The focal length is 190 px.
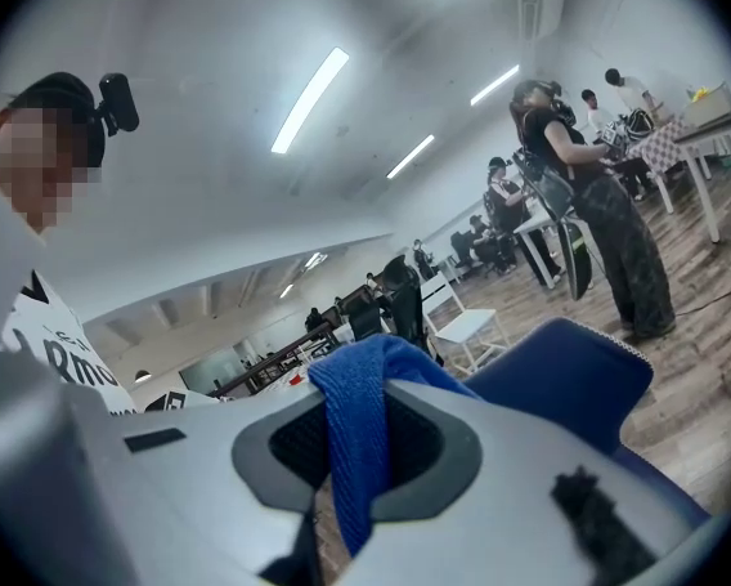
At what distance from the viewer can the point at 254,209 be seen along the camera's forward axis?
271.0cm

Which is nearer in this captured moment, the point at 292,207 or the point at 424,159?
the point at 292,207

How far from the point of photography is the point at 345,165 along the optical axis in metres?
3.510

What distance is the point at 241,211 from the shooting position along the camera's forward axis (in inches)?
99.73

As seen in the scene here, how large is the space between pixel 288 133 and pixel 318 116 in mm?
1167

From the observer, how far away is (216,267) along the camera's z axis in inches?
79.59

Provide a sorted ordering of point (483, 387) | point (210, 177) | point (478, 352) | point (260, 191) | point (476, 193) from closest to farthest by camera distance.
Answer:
point (483, 387), point (478, 352), point (210, 177), point (260, 191), point (476, 193)

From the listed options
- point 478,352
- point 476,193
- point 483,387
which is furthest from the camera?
point 476,193

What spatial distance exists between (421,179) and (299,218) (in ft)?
11.162

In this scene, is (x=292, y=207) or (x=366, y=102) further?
(x=292, y=207)

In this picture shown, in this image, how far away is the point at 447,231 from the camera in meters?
4.757

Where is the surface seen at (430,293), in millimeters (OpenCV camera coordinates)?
(574, 3, 1662)

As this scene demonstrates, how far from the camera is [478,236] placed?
3298 mm

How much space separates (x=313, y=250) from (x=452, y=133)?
4.578m

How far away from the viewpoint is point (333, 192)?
4.184m

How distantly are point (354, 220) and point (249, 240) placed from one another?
257.6 centimetres

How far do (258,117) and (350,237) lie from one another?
274.0 centimetres

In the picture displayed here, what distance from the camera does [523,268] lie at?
2.715 metres

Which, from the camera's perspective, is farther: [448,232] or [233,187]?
[448,232]

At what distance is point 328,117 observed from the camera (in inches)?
90.37

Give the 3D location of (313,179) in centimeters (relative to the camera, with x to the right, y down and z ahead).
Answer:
(-105.0, -226.9, 344.5)

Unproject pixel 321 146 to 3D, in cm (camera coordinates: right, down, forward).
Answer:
(-76.3, -251.3, 276.2)

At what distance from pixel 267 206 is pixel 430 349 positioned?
10.683ft
